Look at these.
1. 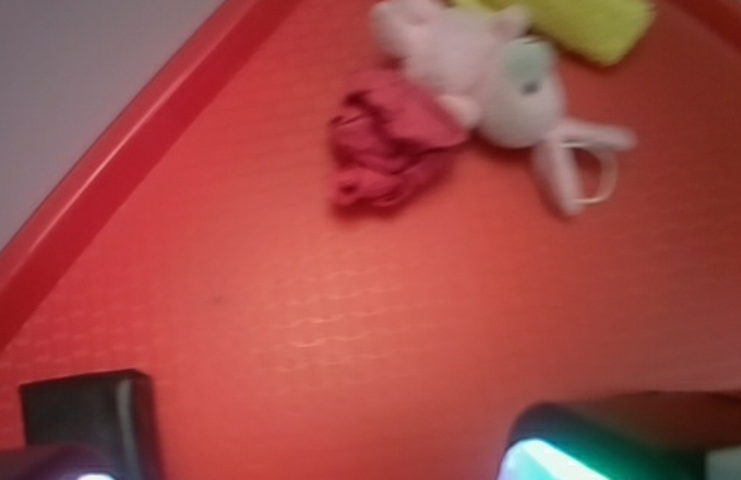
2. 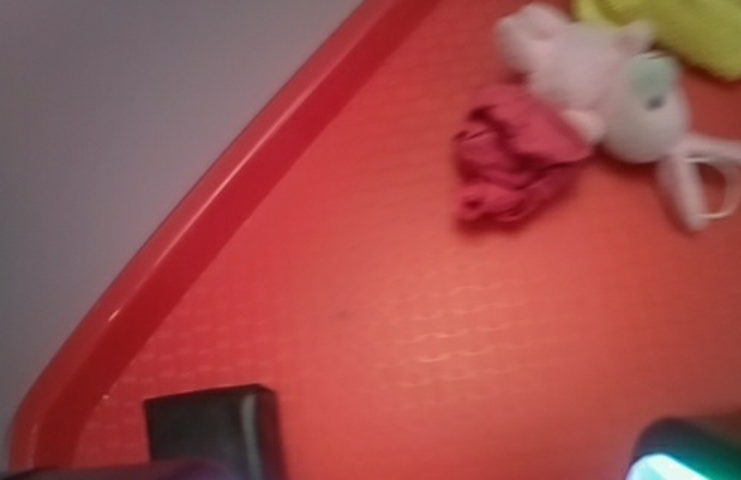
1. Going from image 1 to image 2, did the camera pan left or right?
Left.
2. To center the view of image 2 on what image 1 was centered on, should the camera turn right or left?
Right.
